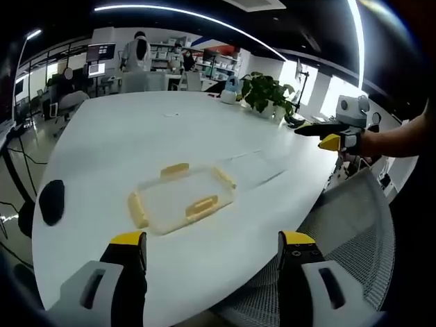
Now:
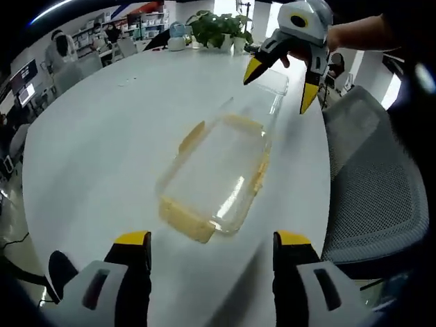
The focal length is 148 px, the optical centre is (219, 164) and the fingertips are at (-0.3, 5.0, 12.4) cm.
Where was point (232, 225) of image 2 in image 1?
[160, 229]
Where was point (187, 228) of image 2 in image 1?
[135, 216]
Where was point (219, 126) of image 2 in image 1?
[204, 173]
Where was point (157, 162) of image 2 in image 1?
[147, 174]
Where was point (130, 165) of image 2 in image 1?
[132, 167]
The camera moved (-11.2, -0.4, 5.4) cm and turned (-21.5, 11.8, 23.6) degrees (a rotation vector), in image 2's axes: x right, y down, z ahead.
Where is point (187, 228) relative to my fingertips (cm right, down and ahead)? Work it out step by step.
Match in image 1: (135, 216)
Lens distortion: too large to triangulate
Depth ≈ 14.4 cm
Right of the camera ≈ -3.4 cm
Down from the camera ≈ 6.7 cm
From the fingertips = (right, down, depth) - fingertips = (-3.4, 6.7, 14.4) - (-0.3, 5.0, 12.4) = (-3.1, 1.7, 2.0) cm
Would closing now pinch that exact spot? no
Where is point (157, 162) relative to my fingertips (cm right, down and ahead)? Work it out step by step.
Match in image 1: (147, 174)
Lens distortion: small
Without the rotation = (147, 174) rotated by (21.5, -11.8, -23.6) degrees = (104, 156)
Disparity in x = 104 - 157 = -53 px
Pixels from centre = 104 - 219 = -115 px
Depth = (focal length · move right - pixels from centre · move ahead) / disparity = (148 · (-11.2) - (-115) · 5.4) / (-53) = (-1657.6 - (-621)) / (-53) = -1036.6 / (-53) = 19.6 cm
Right of the camera ≈ -8.8 cm
Down from the camera ≈ -0.4 cm
From the fingertips = (right, down, depth) - fingertips = (-8.8, -0.4, 19.6) - (-0.3, 5.0, 12.4) = (-8.5, -5.4, 7.2) cm
Would closing now pinch that exact spot? no
